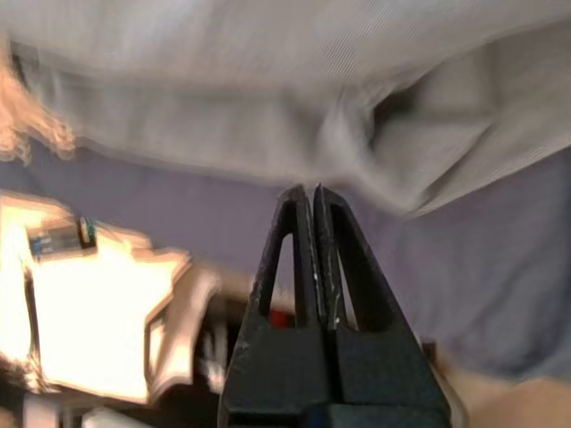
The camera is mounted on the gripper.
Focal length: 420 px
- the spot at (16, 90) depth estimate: 33 centimeters.
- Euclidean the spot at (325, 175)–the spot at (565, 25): 15 centimeters.
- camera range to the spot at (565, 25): 22 centimeters.
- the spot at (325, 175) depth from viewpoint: 27 centimeters.
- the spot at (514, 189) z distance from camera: 25 centimeters.
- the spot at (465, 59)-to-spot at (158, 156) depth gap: 13 centimeters.
